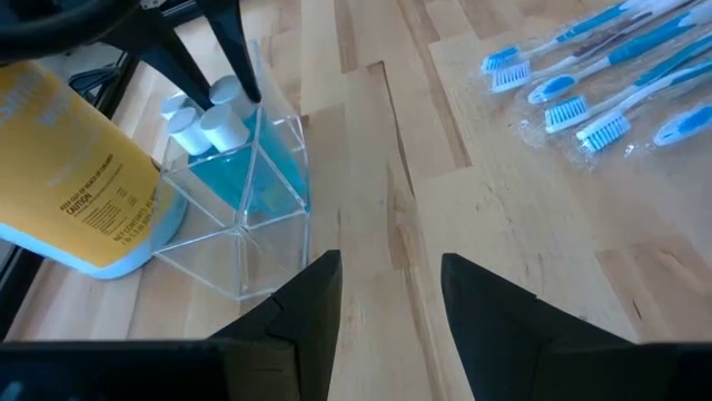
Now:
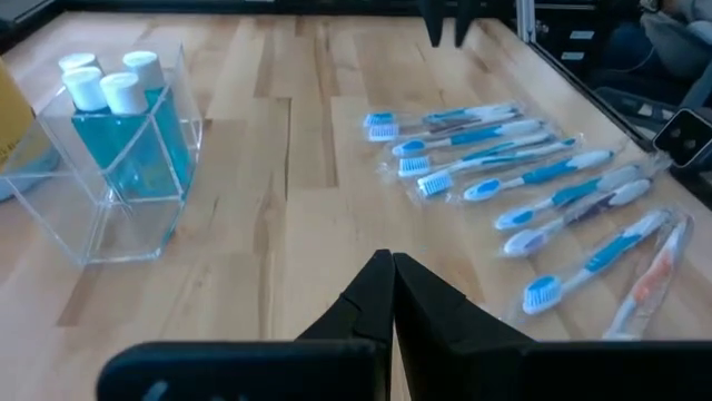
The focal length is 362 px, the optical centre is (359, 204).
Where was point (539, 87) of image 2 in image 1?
out of view
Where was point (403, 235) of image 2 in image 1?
[575, 216]
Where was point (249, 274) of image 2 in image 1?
[398, 298]
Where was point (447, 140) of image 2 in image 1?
[604, 61]
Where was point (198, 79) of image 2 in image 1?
[282, 69]
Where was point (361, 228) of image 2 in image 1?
[514, 216]
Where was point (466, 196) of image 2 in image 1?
[659, 141]
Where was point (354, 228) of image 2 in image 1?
[506, 218]
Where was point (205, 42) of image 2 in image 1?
[276, 22]
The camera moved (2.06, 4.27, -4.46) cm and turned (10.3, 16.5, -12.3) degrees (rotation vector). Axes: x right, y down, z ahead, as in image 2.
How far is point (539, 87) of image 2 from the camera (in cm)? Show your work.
Same point in image 1: out of view, so can't triangulate
Estimated depth ≈ 46.1 cm
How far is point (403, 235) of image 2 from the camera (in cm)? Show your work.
Same point in image 1: (575, 216)
Lens distortion: small
Without the rotation = (575, 216) rotated by (-10.3, -16.5, 12.3) degrees = (443, 309)
Shift in y = 309 − 235 = 74 px
Pixels from centre = 309 − 204 = 105 px
Depth = (focal length × move down − pixels from centre × move ahead) / shift = (362 × 4.27 − 105 × (-4.46)) / 74 = (1545.74 − (-468.3)) / 74 = 2014.04 / 74 = 27.2 cm
